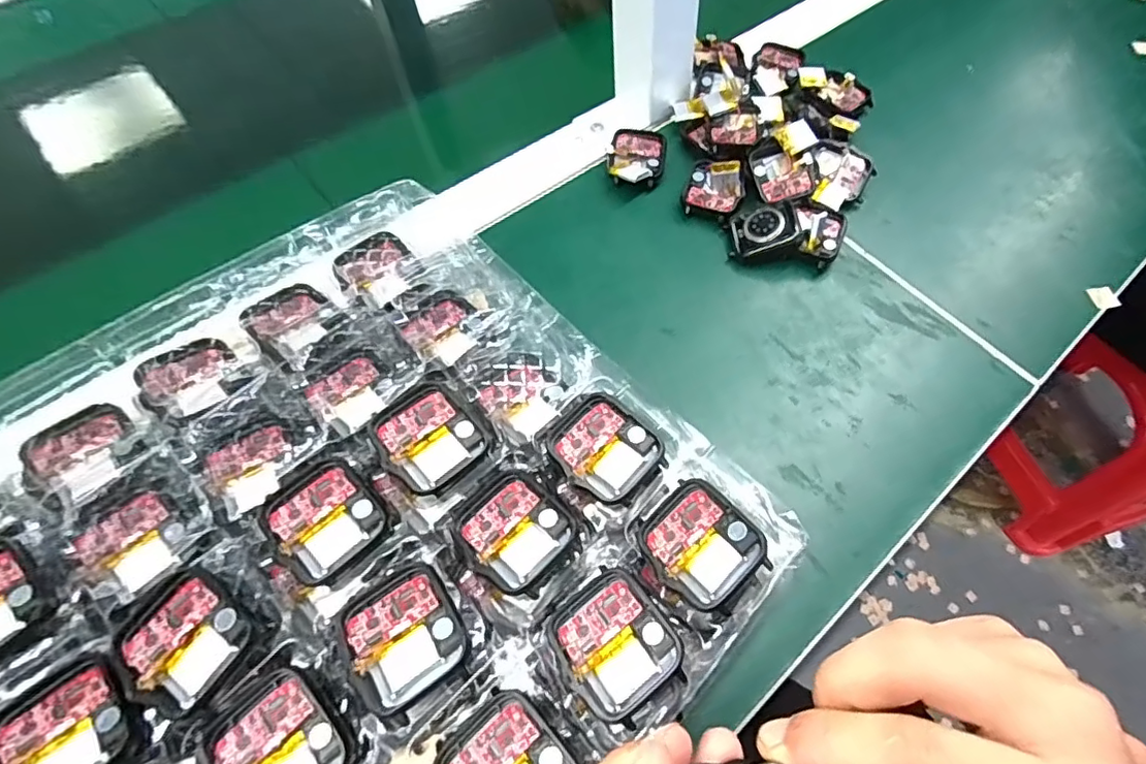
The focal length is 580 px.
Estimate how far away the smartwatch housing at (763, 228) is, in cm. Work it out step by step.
Edges: (727, 231), (800, 231)
Physical size ≈ 4.5 cm
Size in pixels = 800 - 727 = 73 px
Depth = focal length * physical size / size in pixels = 580 * 4.5 / 73 = 35.8 cm
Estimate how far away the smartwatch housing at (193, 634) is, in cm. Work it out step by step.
Edges: (131, 691), (230, 594)
Physical size ≈ 4.8 cm
Size in pixels = sqrt((230 - 131)^2 + (691 - 594)^2) = 139 px
Depth = focal length * physical size / size in pixels = 580 * 4.8 / 139 = 20.0 cm
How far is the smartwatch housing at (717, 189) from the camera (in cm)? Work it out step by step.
Edges: (681, 193), (746, 193)
Physical size ≈ 4.1 cm
Size in pixels = 746 - 681 = 65 px
Depth = focal length * physical size / size in pixels = 580 * 4.1 / 65 = 36.6 cm
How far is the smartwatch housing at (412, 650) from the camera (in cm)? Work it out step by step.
Edges: (351, 679), (459, 618)
Physical size ≈ 4.4 cm
Size in pixels = sqrt((459 - 351)^2 + (679 - 618)^2) = 124 px
Depth = focal length * physical size / size in pixels = 580 * 4.4 / 124 = 20.6 cm
